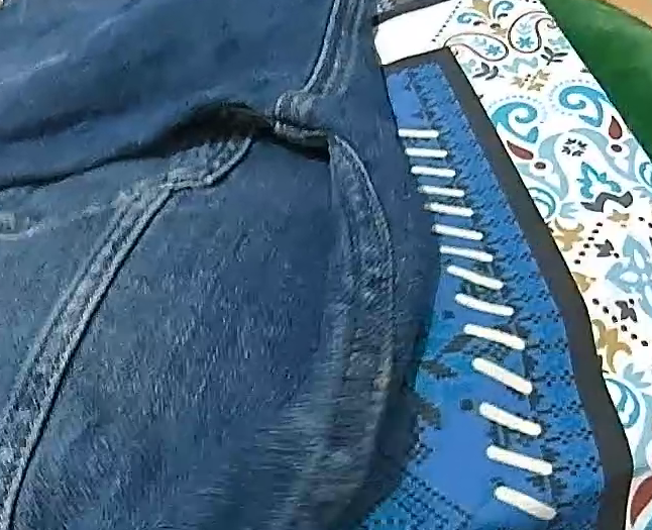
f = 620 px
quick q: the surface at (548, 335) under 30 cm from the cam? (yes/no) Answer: yes
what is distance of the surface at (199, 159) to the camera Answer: around 20.1 cm
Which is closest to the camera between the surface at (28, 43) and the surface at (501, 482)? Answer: the surface at (501, 482)
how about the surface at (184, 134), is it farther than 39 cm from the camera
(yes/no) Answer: no
